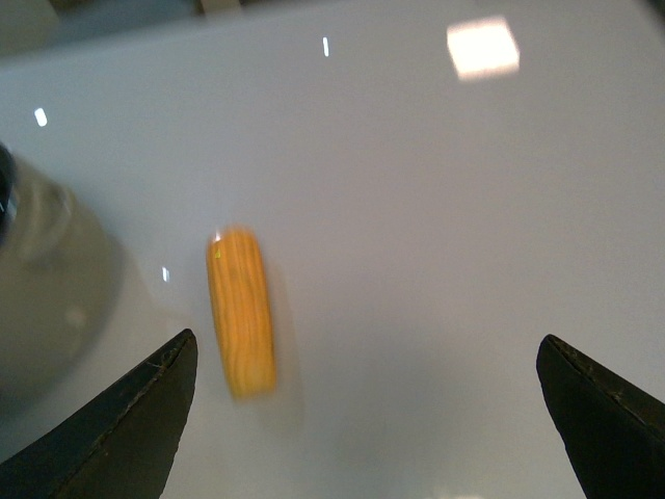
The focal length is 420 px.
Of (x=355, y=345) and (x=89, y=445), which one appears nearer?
(x=89, y=445)

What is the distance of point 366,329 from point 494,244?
154 mm

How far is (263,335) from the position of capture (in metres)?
0.342

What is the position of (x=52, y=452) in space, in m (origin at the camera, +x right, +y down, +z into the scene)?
(-0.043, 0.030, 0.063)

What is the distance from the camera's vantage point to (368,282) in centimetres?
40.4

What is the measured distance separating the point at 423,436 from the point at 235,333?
0.570ft

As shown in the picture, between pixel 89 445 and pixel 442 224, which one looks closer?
pixel 89 445

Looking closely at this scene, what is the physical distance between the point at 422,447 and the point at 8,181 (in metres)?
0.394

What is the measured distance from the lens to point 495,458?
31.7 cm

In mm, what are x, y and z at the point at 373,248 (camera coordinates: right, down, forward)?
(41, -6, 422)

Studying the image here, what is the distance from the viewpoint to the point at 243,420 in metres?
0.352

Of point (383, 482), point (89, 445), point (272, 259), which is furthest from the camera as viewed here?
point (272, 259)

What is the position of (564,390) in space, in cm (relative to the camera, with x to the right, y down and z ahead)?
(5.0, 2.9, 8.9)

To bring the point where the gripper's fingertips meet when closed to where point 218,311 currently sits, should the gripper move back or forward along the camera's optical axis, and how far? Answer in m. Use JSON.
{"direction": "forward", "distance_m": 0.252}

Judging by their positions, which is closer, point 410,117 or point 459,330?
point 459,330

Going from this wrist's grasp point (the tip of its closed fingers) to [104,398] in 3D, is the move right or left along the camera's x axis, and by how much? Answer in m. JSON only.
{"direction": "left", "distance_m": 0.049}

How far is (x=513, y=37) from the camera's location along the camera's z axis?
0.556 m

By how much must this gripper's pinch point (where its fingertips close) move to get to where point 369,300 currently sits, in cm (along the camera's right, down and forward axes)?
(2.7, 2.2, 29.4)

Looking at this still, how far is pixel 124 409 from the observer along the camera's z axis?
0.072m

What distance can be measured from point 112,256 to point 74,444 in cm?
43.8

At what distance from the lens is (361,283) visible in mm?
405

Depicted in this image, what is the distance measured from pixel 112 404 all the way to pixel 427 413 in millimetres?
311

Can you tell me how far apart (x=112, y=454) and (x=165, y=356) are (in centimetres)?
2.3

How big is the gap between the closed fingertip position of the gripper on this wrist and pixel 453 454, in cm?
27.5

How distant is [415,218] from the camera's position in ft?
1.432

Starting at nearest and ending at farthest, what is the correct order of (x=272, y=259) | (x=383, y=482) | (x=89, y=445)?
(x=89, y=445)
(x=383, y=482)
(x=272, y=259)

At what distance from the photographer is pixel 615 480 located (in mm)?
76
